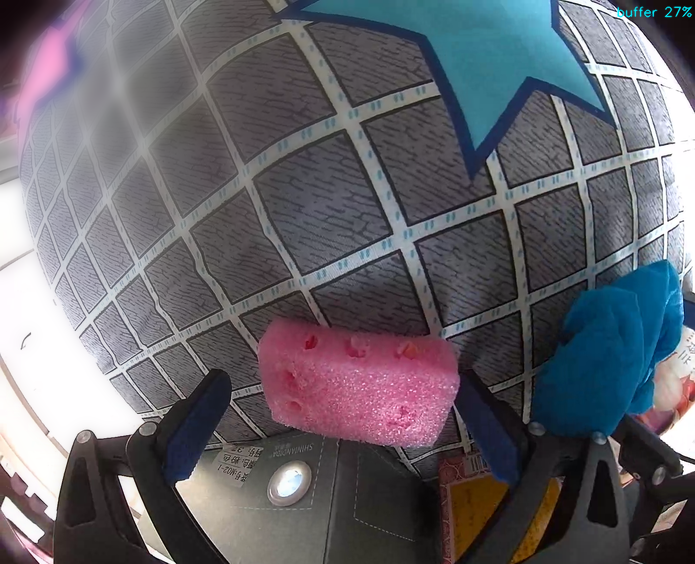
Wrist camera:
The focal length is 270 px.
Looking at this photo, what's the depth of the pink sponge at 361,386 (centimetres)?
8.4 centimeters

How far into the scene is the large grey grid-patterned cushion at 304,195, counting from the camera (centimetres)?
7.9 centimeters

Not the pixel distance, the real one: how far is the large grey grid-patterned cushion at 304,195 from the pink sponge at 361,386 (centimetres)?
6.4 centimeters

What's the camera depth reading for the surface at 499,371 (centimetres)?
9.9 centimeters

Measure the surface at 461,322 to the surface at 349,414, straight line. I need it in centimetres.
5.3 centimeters

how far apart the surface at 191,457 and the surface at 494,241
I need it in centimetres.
12.1 centimeters

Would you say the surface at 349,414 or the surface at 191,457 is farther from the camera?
the surface at 349,414

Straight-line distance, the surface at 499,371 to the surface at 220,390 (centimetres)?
11.8 centimeters

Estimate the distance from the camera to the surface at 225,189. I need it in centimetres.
8.1 centimeters

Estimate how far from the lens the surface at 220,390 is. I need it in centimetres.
9.3 centimeters

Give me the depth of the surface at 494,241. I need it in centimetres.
7.5 centimeters

